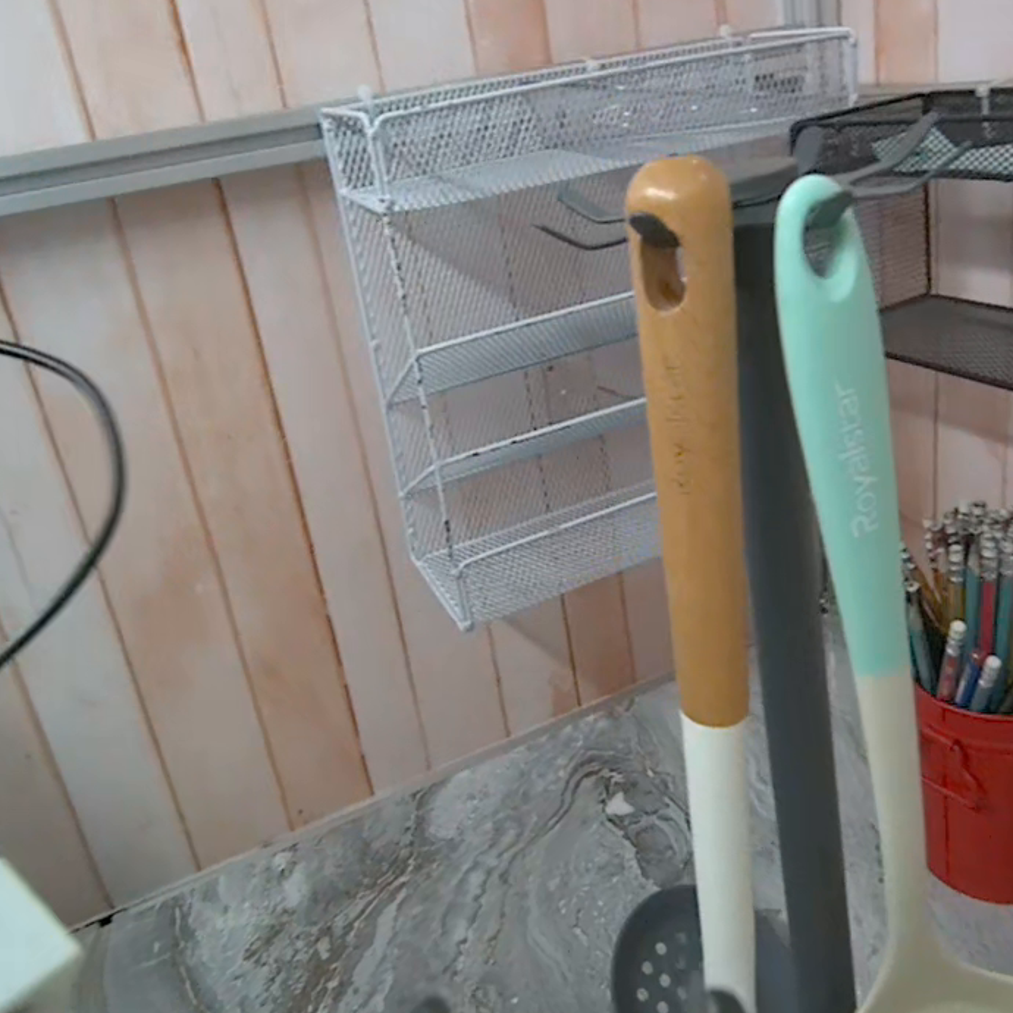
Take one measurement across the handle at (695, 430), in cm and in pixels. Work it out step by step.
Physical size ~ 12.5 cm
Edge pixels: (675, 157), (717, 727)
Size in the image = sqrt((717 - 675)**2 + (727 - 157)**2) = 572 px
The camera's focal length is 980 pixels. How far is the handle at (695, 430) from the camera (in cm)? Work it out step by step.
Depth = focal length * physical size / size in the image = 980 * 12.5 / 572 = 21.4 cm
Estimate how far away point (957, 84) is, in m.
0.687
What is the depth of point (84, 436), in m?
0.650
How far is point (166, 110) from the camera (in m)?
0.627
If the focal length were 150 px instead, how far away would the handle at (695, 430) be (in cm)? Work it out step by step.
Depth = focal length * physical size / size in the image = 150 * 12.5 / 572 = 3.3 cm
